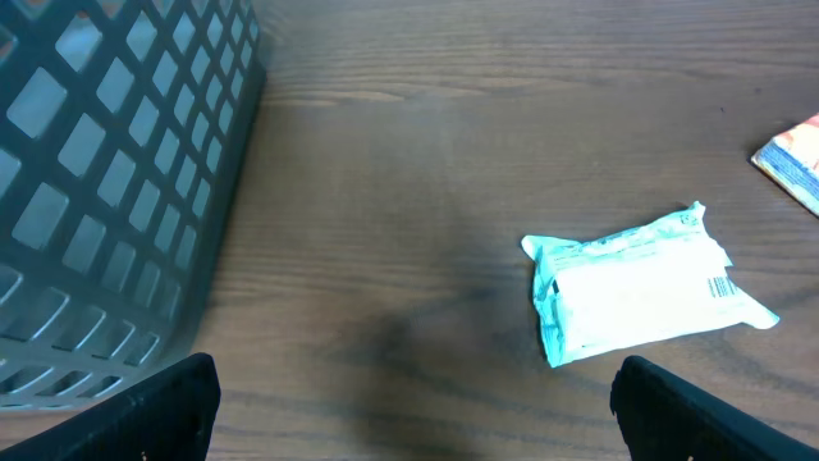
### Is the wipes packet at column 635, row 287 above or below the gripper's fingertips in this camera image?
above

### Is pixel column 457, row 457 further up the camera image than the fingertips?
no

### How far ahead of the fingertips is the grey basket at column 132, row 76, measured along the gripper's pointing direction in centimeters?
14.1 cm

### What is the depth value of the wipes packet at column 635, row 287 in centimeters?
23.8 cm

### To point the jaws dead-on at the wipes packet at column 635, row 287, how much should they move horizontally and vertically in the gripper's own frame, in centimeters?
right by 12.8 cm, down by 6.2 cm

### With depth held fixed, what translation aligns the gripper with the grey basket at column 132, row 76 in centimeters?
left by 13.5 cm, up by 5.2 cm

